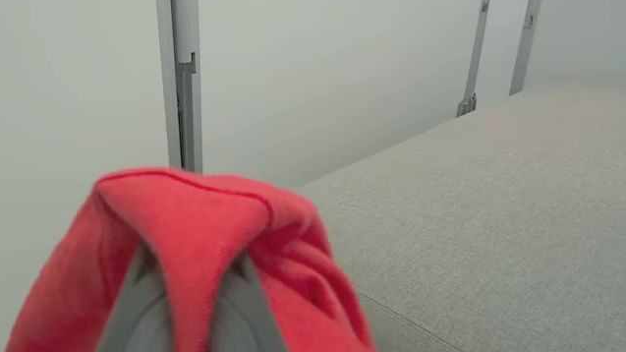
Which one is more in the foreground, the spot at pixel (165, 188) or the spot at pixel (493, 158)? The spot at pixel (165, 188) is closest.
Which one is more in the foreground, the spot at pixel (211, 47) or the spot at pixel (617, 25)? The spot at pixel (211, 47) is closest.
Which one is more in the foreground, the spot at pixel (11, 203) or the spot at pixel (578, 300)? The spot at pixel (578, 300) is closest.
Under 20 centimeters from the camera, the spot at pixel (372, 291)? nope
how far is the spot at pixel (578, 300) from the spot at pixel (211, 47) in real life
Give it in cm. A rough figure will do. ~58 centimeters
